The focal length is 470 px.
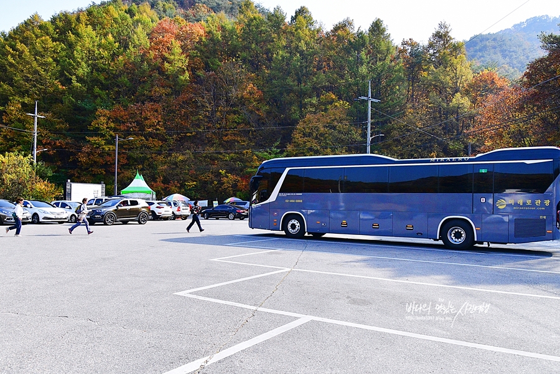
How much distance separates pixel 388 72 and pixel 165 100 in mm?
30078

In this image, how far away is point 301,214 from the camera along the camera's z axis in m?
20.3

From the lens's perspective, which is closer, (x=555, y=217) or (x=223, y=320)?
(x=223, y=320)

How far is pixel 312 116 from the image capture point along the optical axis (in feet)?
187

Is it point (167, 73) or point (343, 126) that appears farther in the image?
point (167, 73)

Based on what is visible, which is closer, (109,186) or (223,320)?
(223,320)

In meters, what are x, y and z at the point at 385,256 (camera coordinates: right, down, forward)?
(3.17, 2.08, 14.23)

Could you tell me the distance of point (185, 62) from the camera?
220 ft

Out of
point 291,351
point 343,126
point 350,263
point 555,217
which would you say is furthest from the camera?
point 343,126

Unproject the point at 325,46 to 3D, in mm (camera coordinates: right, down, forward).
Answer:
(6288, -19557, 66062)

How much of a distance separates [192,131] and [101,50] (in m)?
18.6

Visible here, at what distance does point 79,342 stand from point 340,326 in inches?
125

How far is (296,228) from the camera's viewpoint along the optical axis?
2053 cm

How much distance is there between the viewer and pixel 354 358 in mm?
4910

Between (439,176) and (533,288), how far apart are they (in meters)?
8.35

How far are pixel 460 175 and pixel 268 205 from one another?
835 centimetres

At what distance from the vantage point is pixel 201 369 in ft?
15.0

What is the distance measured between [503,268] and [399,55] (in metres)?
63.4

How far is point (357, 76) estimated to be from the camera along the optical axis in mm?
57688

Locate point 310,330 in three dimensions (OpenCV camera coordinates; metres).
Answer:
(0.38, 1.80, 5.98)

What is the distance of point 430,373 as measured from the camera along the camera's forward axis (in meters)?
4.52

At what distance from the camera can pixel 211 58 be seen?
6894 cm

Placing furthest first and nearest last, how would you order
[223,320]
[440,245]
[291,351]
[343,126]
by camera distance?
[343,126], [440,245], [223,320], [291,351]
